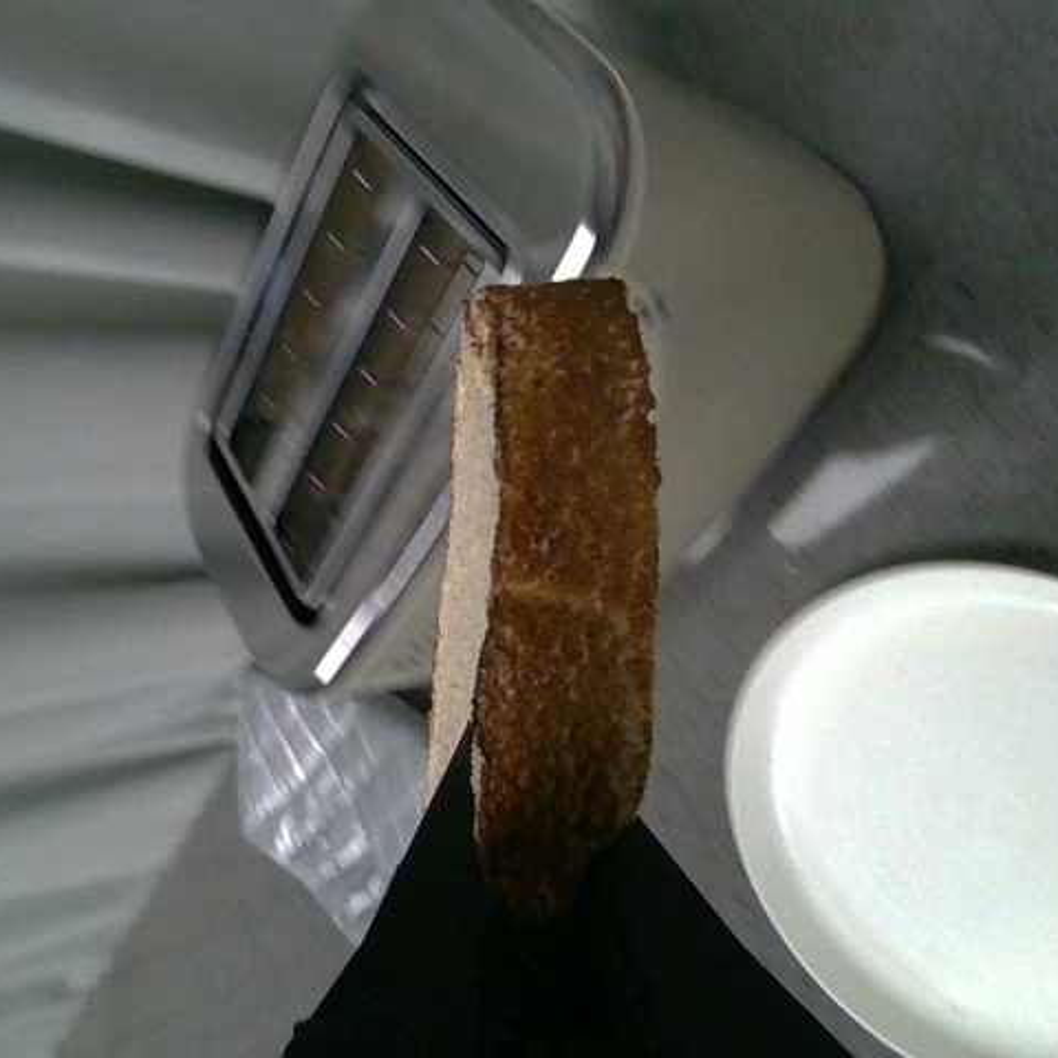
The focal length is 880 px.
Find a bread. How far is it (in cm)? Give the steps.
Location: (543, 655)
Opposite edges: (532, 922), (561, 286)
Size in the image = √((561 - 532)² + (922 - 286)²) = 637 px
Real size ≈ 5.8 cm
Distance from the camera = focal length · real size / size in the image = 880 · 5.8 / 637 = 8.0 cm
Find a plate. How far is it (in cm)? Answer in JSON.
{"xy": [926, 726], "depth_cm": 32.9}
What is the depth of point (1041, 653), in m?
0.299
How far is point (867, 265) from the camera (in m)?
0.314
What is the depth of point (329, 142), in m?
0.305
